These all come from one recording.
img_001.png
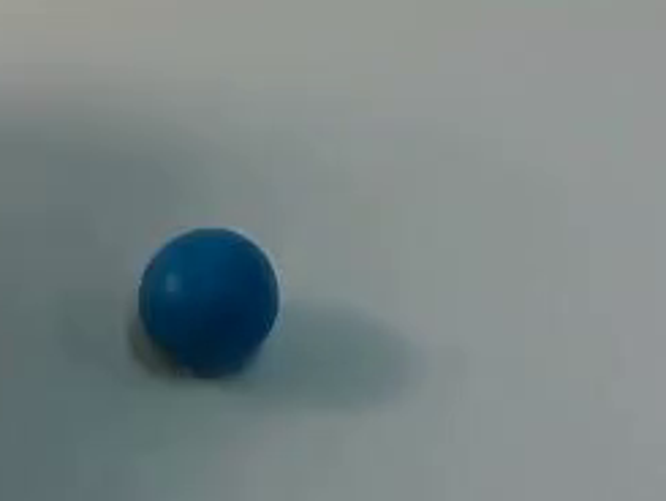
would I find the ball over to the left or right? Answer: left
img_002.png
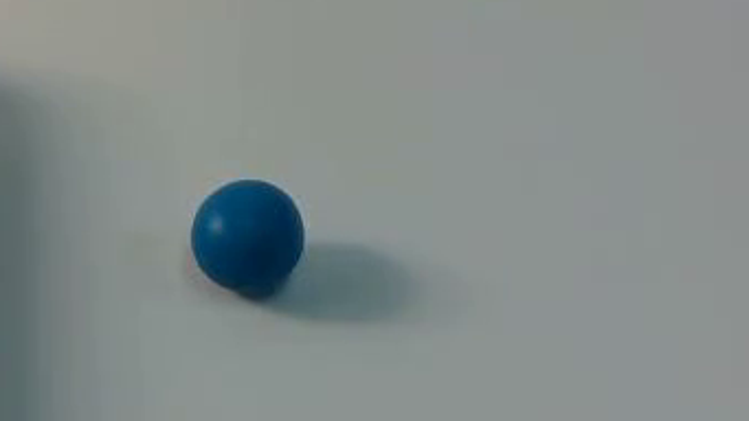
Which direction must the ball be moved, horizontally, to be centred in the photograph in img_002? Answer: right
